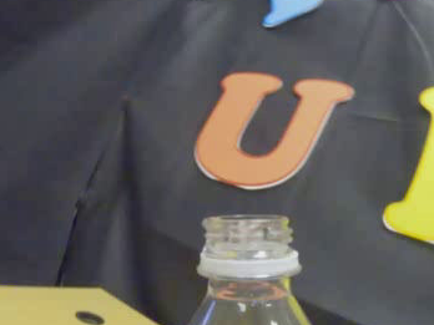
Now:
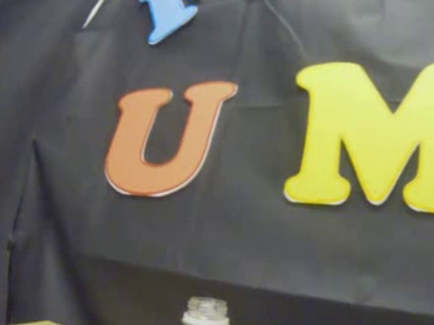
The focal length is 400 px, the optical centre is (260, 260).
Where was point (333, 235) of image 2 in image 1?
[424, 276]
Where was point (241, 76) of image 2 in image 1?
[359, 81]
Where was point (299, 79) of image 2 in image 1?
[423, 98]
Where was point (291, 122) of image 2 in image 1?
[405, 143]
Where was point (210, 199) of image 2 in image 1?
[302, 206]
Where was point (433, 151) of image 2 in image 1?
out of view
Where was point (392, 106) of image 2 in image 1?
out of view
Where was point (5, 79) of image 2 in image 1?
[108, 34]
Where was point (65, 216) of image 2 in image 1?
[143, 188]
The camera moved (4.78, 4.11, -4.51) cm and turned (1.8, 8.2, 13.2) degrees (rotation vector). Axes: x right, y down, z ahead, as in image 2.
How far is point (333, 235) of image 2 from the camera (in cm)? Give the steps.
In image 1: (424, 276)
Lens distortion: too large to triangulate
Depth by eye ≈ 64.2 cm
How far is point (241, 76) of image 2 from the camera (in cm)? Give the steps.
In image 1: (359, 81)
Lens distortion: too large to triangulate
Depth by eye ≈ 78.8 cm
